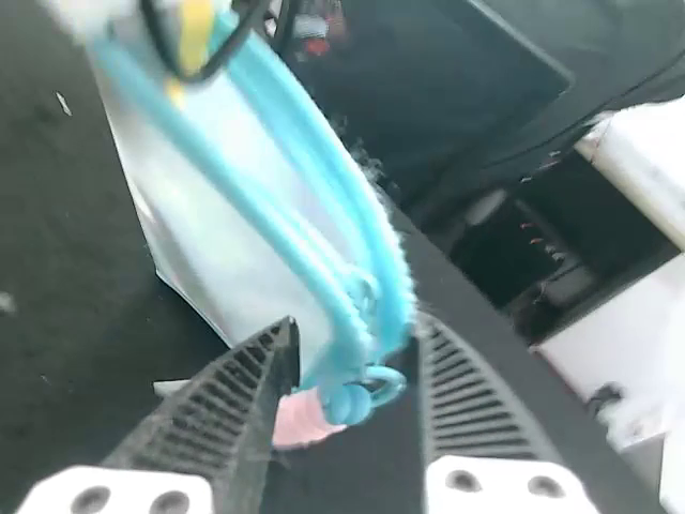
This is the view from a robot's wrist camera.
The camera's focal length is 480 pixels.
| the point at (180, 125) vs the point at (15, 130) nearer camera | The point at (180, 125) |
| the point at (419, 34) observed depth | 23.4 inches |
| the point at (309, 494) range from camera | 10.3 inches |
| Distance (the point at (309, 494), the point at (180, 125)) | 8.6 inches |
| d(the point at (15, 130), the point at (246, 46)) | 10.4 inches |
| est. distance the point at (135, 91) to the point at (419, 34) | 21.5 inches |
